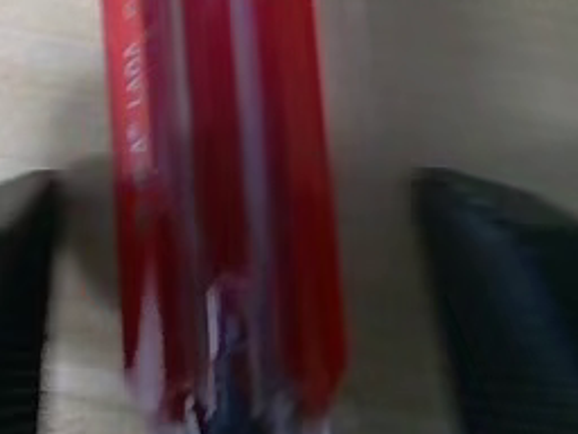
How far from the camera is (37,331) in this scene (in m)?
0.09

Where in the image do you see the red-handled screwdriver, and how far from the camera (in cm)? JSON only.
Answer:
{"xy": [224, 161], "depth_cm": 9.4}

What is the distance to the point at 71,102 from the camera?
0.339 feet

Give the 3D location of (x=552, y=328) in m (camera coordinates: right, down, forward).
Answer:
(0.021, 0.009, 0.077)

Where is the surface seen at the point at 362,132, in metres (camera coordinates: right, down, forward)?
(0.008, -0.010, 0.108)

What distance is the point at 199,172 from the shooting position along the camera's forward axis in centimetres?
9.4

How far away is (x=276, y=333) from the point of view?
9.2 cm

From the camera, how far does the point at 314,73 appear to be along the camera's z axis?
10.3 cm

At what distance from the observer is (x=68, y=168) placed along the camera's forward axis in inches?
4.06

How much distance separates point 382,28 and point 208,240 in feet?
0.12

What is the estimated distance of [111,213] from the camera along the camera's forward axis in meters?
0.11

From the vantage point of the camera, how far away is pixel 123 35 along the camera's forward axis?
9.9 cm

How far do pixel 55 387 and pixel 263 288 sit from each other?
1.16 inches

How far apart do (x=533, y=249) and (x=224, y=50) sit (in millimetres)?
37

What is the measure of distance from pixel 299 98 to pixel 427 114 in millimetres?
18
